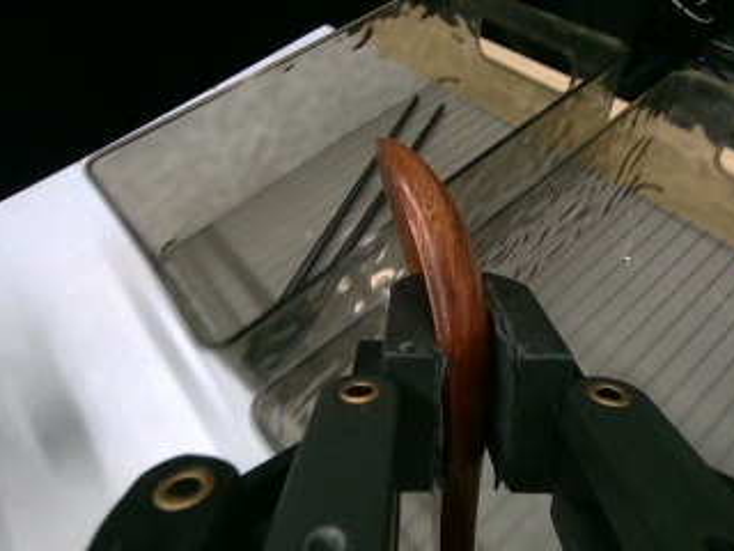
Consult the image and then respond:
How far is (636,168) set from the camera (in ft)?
0.91

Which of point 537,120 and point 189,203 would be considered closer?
point 537,120

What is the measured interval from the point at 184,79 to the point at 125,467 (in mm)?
429

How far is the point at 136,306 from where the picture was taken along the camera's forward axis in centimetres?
31.6

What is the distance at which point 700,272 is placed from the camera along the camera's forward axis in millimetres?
252

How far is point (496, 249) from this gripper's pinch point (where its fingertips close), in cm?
12.2

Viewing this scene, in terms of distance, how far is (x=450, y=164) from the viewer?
335 millimetres

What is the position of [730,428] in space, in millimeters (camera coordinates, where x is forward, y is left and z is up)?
(206, -160, -67)

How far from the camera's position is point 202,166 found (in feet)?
1.05

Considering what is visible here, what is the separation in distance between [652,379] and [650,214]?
0.11m

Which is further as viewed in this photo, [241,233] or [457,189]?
[241,233]

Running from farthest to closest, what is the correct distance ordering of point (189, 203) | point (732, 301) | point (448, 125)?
1. point (448, 125)
2. point (189, 203)
3. point (732, 301)

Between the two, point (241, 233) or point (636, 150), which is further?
point (241, 233)

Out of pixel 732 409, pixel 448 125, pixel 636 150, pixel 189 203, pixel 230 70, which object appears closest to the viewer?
pixel 732 409

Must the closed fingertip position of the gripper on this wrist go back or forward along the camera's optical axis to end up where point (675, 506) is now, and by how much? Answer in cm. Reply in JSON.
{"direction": "back", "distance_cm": 6.5}

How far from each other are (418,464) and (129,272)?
30.9 cm

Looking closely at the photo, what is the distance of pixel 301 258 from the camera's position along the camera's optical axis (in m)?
0.31

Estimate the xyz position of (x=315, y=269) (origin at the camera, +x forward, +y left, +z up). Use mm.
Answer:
(303, 30, 3)

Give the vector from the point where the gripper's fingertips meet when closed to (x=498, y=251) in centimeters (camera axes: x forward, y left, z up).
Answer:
(11.7, -4.4, 1.8)

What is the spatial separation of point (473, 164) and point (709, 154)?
0.14 meters

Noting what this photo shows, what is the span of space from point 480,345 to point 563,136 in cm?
22.0

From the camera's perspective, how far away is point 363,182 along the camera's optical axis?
0.34m

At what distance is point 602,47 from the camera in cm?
26.5

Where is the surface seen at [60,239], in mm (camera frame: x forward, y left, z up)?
(365, 213, 25)

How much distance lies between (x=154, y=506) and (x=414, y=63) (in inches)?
14.62

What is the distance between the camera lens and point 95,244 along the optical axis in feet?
1.17

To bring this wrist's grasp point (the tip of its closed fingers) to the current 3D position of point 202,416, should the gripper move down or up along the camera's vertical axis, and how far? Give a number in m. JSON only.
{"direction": "down", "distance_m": 0.066}
